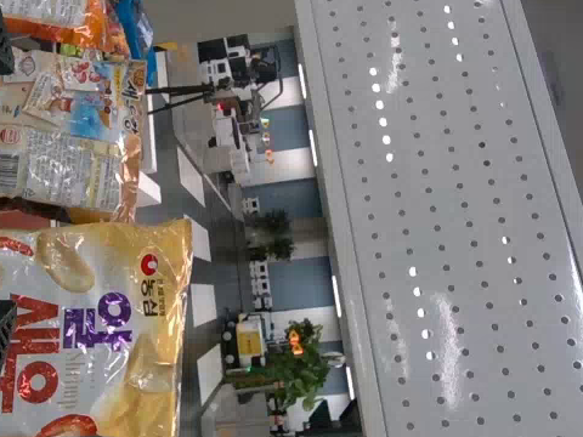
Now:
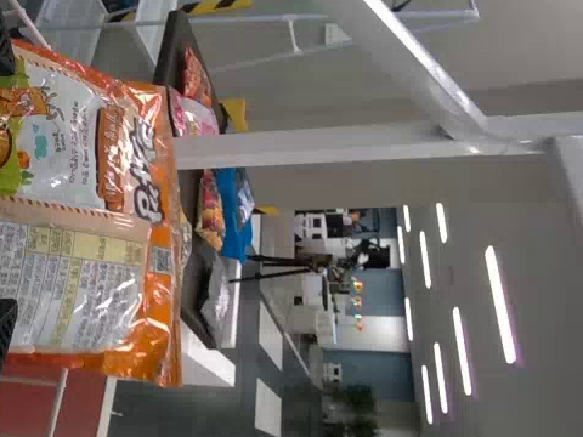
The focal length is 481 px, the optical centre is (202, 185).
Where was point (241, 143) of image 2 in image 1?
out of view
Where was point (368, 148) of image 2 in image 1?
out of view
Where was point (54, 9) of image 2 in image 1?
out of view
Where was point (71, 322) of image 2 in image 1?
[56, 6]
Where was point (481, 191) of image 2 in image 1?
hidden
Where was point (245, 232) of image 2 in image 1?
[151, 63]
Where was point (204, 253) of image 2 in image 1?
hidden
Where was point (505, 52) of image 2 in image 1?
out of view
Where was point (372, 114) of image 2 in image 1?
out of view
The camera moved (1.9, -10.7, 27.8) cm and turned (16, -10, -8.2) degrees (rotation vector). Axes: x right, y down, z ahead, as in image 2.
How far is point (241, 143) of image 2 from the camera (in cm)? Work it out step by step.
In image 1: out of view, so can't triangulate
Depth by eye ≈ 28.3 cm
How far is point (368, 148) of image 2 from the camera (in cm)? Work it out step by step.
In image 1: out of view, so can't triangulate
Depth by eye ≈ 26.0 cm
